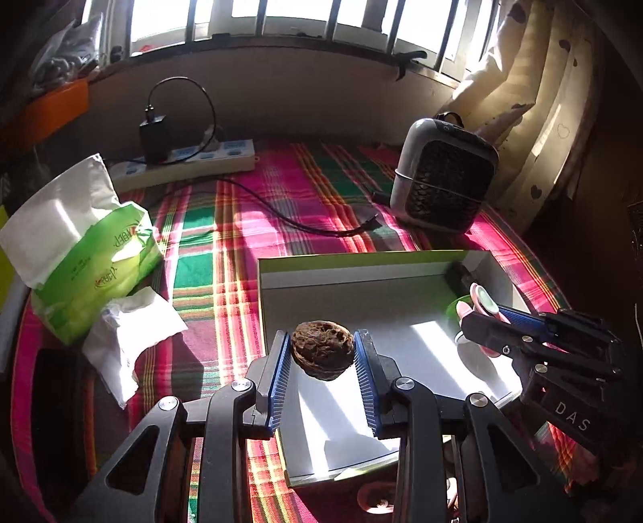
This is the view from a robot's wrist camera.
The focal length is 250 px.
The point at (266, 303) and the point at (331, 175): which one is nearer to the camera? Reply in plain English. The nearer one is the point at (266, 303).
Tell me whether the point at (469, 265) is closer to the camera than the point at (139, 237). nope
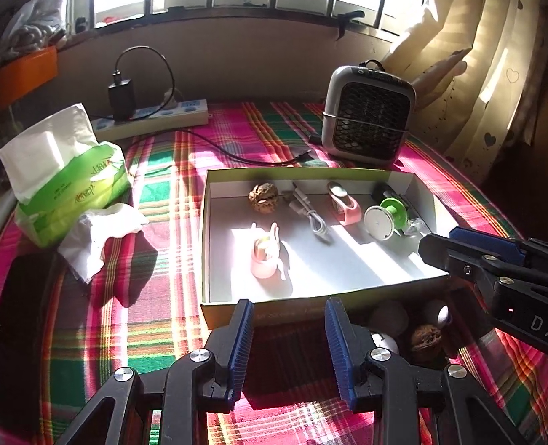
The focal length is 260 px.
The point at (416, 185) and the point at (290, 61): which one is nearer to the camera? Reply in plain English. The nearer one is the point at (416, 185).
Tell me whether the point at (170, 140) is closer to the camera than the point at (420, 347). nope
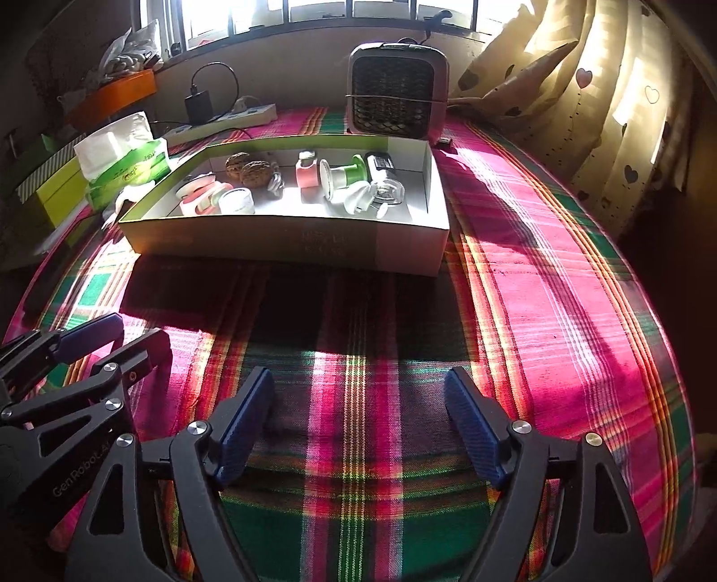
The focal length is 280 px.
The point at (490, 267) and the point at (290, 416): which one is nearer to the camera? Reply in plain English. The nearer one is the point at (290, 416).
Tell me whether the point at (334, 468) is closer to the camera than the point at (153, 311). yep
